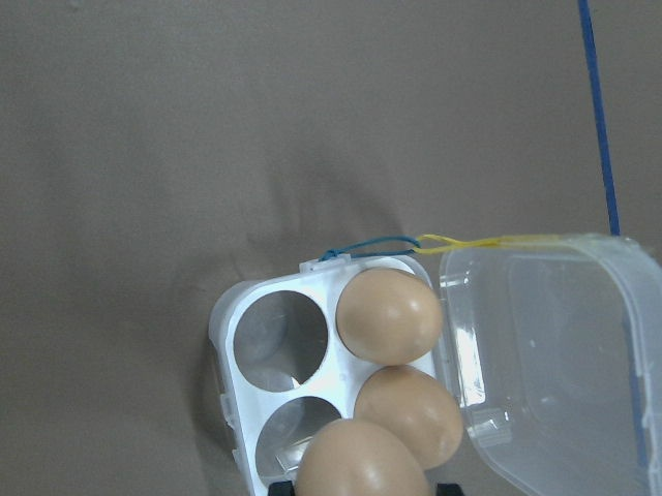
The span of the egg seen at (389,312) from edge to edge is 46mm.
